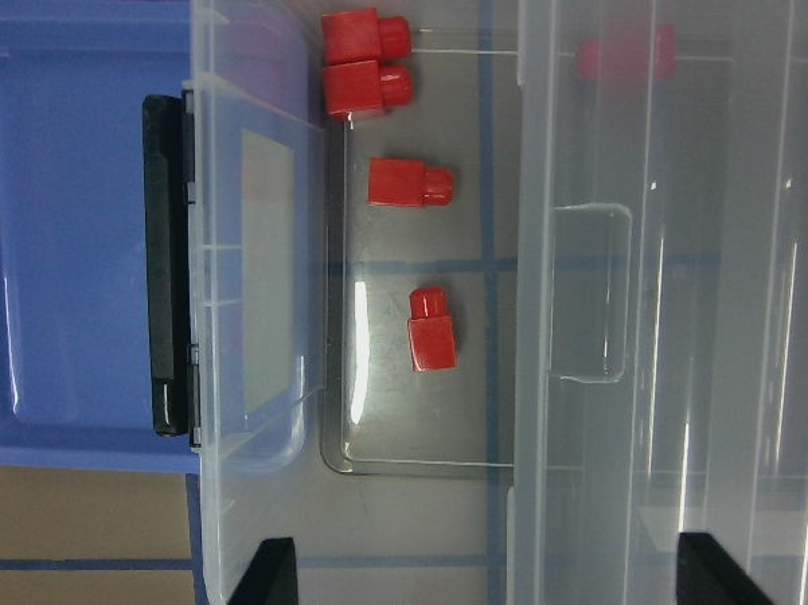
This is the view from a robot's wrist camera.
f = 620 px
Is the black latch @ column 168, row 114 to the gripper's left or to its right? Confirmed: left.
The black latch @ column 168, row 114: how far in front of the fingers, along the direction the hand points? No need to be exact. Around 17 centimeters to go.
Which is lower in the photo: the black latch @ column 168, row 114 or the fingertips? In the photo, the fingertips appear lower than the black latch @ column 168, row 114.
